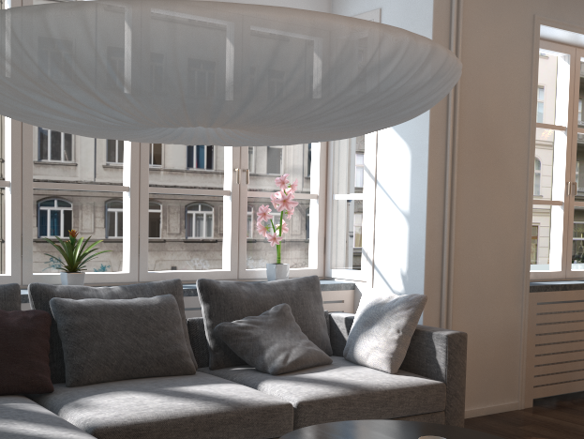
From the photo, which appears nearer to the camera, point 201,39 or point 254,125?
point 201,39

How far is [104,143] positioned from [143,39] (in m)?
53.4

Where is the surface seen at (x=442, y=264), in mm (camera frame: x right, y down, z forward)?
(902, 274, 4973)

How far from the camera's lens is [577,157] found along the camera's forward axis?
50.4 metres

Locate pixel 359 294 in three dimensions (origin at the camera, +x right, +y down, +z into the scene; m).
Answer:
(0.44, 0.48, 5.36)

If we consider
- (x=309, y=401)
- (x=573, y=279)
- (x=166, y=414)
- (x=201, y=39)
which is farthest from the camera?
(x=573, y=279)

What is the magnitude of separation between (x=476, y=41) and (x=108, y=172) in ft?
164

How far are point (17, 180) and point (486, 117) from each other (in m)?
2.80

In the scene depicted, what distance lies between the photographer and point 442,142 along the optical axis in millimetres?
4951

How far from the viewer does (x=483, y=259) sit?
5179 mm

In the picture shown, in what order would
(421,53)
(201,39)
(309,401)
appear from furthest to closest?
(309,401) → (421,53) → (201,39)

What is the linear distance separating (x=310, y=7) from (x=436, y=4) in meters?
0.98

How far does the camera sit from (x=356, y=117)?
2158mm

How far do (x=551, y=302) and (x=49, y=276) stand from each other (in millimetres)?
3421

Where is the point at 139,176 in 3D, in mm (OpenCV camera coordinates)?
(-893, -247, 4853)

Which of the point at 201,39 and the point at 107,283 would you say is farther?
the point at 107,283

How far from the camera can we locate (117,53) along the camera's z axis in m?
1.75

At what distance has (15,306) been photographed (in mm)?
3812

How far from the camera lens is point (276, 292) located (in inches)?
183

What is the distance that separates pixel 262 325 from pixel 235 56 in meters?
2.75

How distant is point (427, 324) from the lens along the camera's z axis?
193 inches

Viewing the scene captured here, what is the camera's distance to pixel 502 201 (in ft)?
17.3
